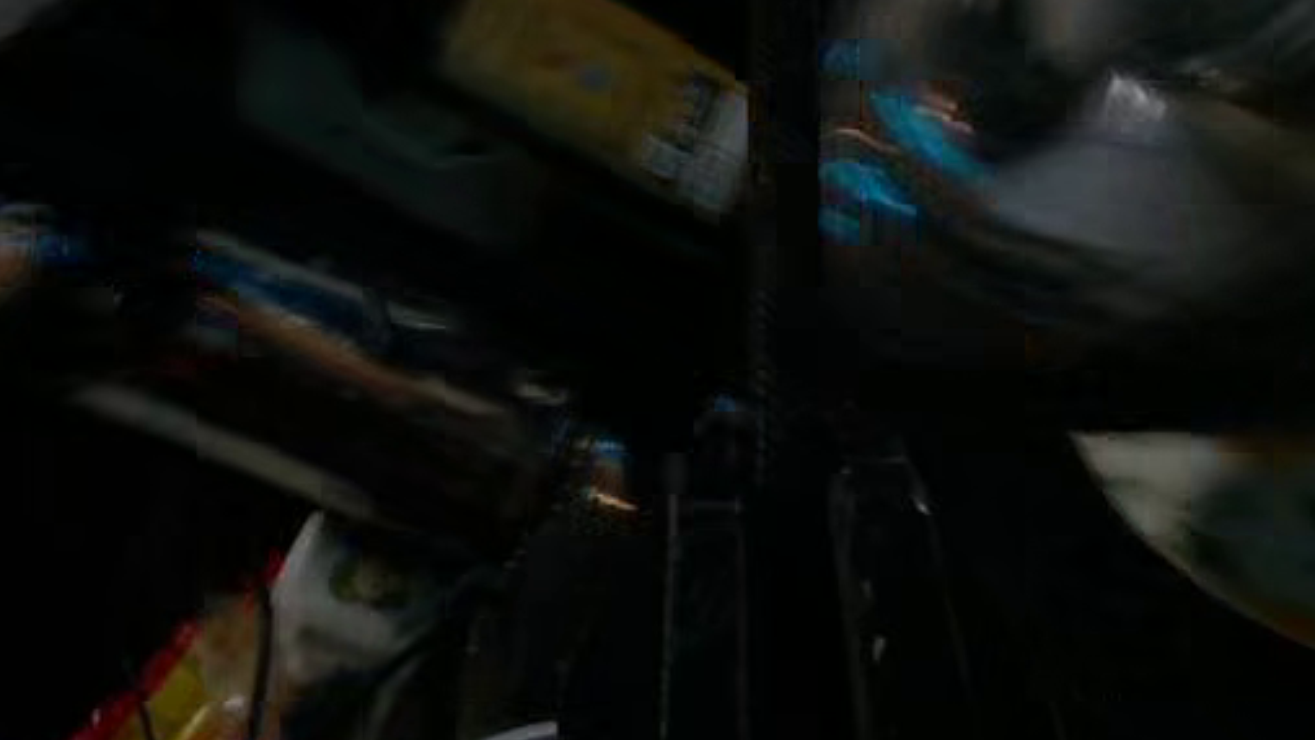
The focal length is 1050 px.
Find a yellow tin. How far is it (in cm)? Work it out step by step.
Position in the image: (607, 71)
Edge pixels: (568, 147), (643, 17)
Size in pixels = √((643 − 568)² + (147 − 17)²) = 150 px
True size ≈ 6.6 cm
Depth = focal length × true size / size in pixels = 1050 × 6.6 / 150 = 46.2 cm
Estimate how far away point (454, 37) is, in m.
0.44
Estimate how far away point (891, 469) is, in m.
0.09
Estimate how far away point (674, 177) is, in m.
0.46
